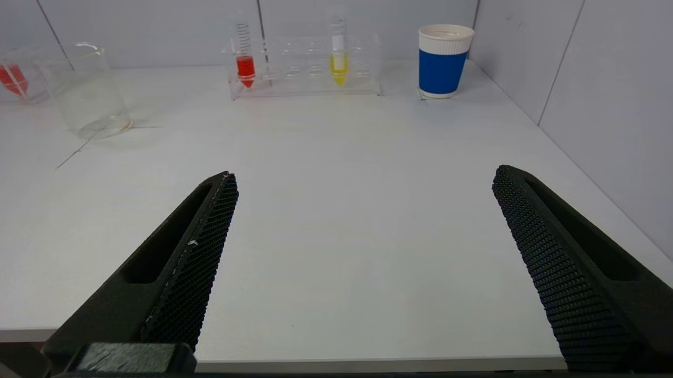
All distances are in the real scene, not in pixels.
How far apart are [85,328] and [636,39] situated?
16.45 inches

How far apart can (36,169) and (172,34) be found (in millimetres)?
373

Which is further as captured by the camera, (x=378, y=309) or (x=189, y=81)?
(x=189, y=81)

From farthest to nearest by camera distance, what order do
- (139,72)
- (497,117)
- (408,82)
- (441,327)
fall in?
1. (139,72)
2. (408,82)
3. (497,117)
4. (441,327)

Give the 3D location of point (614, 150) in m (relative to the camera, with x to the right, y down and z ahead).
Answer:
(0.264, -0.041, 0.324)

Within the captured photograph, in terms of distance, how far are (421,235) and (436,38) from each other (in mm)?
303

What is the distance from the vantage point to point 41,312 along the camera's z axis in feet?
0.82

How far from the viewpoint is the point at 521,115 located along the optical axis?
0.47m

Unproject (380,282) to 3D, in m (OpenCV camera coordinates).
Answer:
(0.032, 0.068, 0.263)

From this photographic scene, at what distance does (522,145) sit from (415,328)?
29.2 centimetres

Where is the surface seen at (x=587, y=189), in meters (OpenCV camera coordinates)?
(0.252, -0.004, 0.345)

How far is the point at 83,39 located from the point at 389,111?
24.10 inches

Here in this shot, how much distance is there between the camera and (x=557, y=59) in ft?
1.32

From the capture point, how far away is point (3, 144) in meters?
0.45

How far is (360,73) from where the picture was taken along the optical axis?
0.54m

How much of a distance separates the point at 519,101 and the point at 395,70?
0.23 metres

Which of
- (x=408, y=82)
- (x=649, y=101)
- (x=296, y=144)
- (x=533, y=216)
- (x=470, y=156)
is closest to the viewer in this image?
(x=533, y=216)

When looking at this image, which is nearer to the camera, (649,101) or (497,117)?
(649,101)

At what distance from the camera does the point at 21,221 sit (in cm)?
32.9

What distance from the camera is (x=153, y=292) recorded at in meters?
0.07

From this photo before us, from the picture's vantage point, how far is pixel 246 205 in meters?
0.34

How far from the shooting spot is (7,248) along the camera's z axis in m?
0.30

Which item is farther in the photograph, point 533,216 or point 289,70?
point 289,70
